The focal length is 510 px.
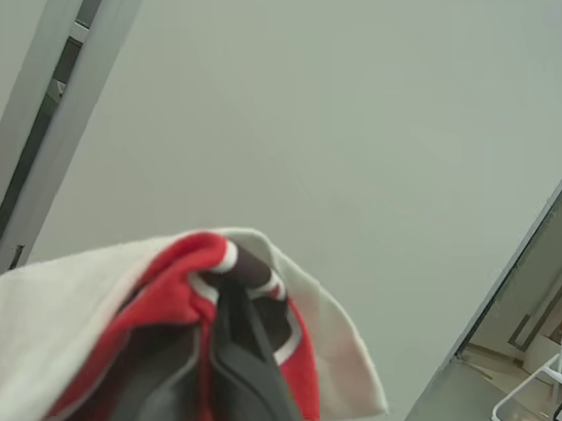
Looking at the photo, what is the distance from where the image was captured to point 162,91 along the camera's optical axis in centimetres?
58.8

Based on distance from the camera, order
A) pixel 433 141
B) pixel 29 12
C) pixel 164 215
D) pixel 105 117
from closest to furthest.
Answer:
pixel 29 12 → pixel 105 117 → pixel 164 215 → pixel 433 141

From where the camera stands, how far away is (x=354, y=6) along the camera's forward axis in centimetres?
69.0

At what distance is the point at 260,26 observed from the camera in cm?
62.8

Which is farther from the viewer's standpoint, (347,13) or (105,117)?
(347,13)

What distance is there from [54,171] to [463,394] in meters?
3.279

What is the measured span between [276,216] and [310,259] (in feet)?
0.366

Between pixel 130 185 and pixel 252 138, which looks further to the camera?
pixel 252 138

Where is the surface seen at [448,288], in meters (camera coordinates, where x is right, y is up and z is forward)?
(0.332, -0.159, 1.081)

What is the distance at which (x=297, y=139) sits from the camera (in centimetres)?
72.4

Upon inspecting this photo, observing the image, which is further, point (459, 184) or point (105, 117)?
point (459, 184)

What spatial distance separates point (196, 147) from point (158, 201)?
3.35 inches

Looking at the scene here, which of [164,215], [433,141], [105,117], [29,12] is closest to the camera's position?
[29,12]

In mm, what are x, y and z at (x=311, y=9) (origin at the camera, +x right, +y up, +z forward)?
(36, 249, 656)

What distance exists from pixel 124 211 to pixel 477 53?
59.8 cm

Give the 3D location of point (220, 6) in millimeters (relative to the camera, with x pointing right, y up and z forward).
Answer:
(-70, 235, 590)

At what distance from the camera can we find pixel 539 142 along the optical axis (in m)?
1.052

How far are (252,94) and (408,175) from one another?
1.119 feet

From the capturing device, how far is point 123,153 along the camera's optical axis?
23.13 inches

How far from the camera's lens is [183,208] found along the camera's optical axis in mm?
661

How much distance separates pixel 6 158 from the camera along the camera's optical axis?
518 mm

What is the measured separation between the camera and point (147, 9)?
1.789 ft

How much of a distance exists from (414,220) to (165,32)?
22.06 inches
